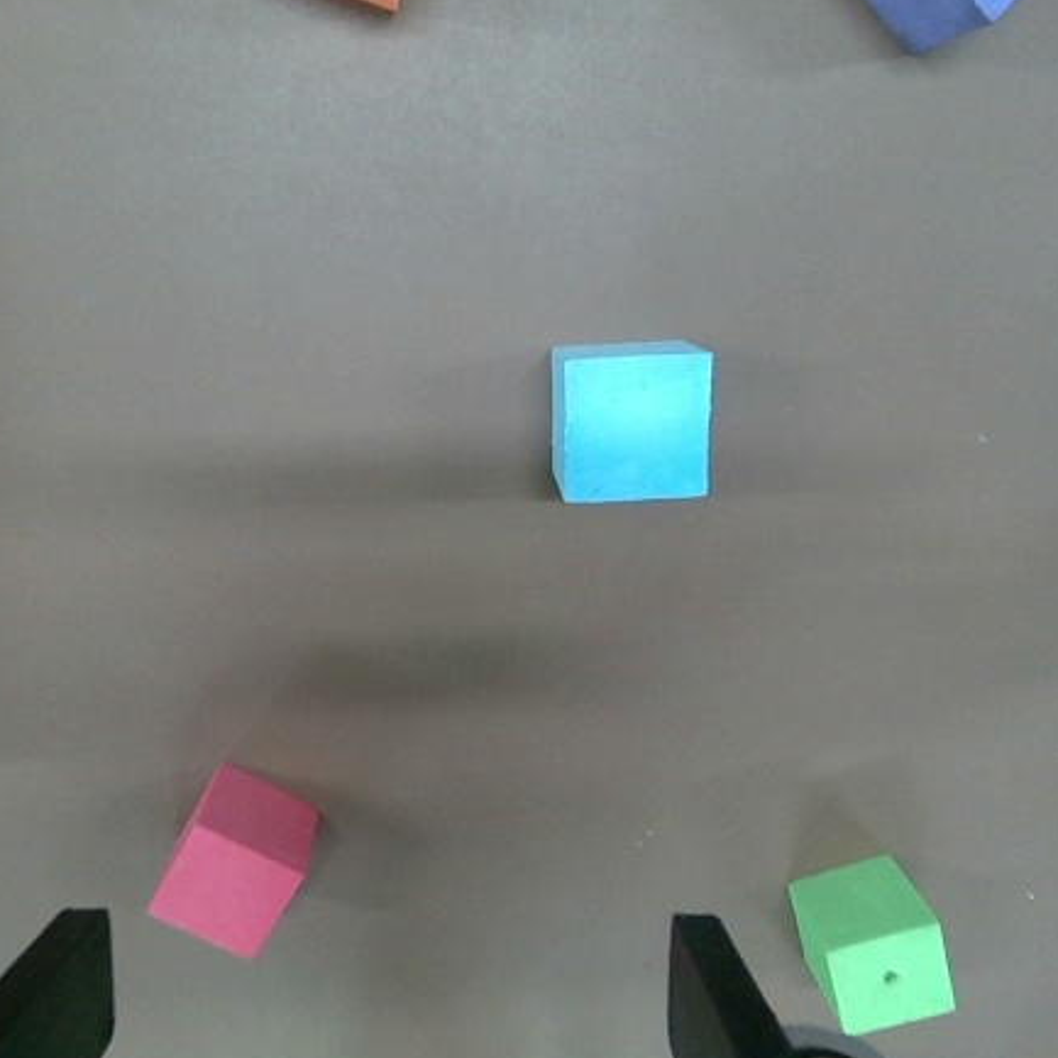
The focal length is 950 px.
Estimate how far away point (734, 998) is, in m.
0.122
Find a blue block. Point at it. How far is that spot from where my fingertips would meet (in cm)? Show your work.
Where the fingertips would meet: pixel (395, 935), depth ≈ 16.4 cm
Blue block: pixel (634, 401), depth ≈ 38.6 cm
Ahead = object depth - fingertip depth = 38.6 - 16.4 = 22.2 cm
Right of the fingertips ≈ 8.3 cm
Down from the fingertips ≈ -13.4 cm
Distance = √(ahead² + right² + down²) = √(22.2² + 8.3² + (-13.4)²) = 27.2 cm
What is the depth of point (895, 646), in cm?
49.2
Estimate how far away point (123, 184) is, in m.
0.410
